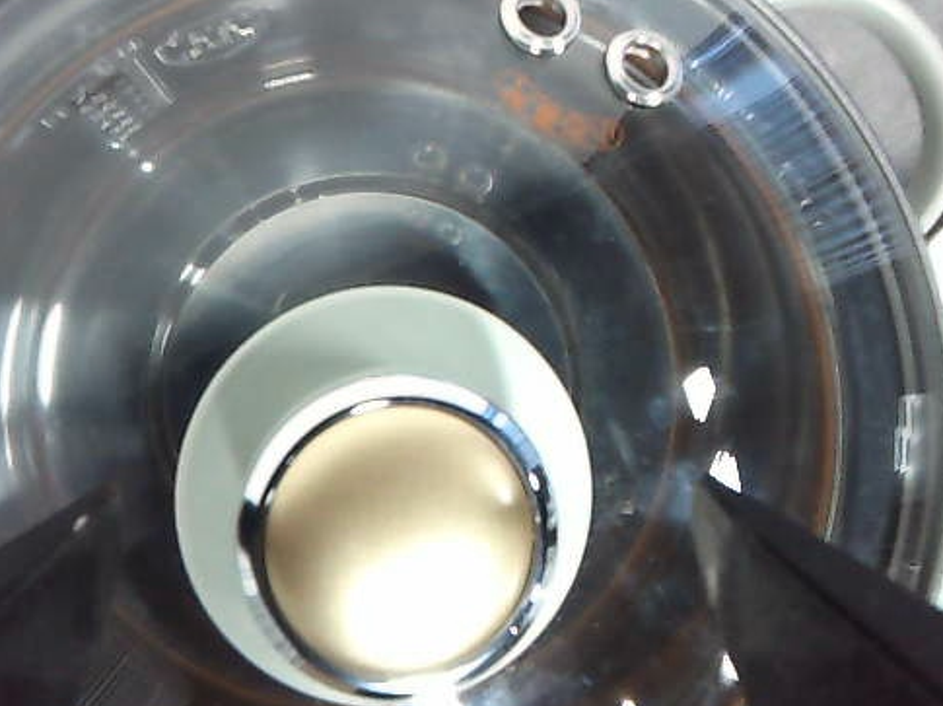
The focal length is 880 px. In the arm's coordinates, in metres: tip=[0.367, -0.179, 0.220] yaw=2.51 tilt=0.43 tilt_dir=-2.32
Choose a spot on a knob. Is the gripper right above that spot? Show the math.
Knob: at (399, 537)
Where the gripper would land: (418, 506)
Error right in the picture ≈ -0.003 m
Error up in the picture ≈ -0.005 m
Picture right, in the arm's axes = (cos(yaw), sin(yaw)) = (cos(2.51), sin(2.51)) = (-0.807, 0.590)
Picture up, in the arm's axes = (-sin(yaw), cos(yaw)) = (-0.590, -0.807)
Move = error right × picture right + error up × picture up = -0.003 × (-0.807, 0.590) + (-0.005) × (-0.590, -0.807) = (0.005, 0.002) m
Goal = tip + move = (0.367, -0.179) + (0.005, 0.002) = (0.372, -0.177) m
Distance to move = √(0.005² + 0.002²) = 0.005 m
Lined up (within 0.02 m)? 0.005 < 0.02, so yes
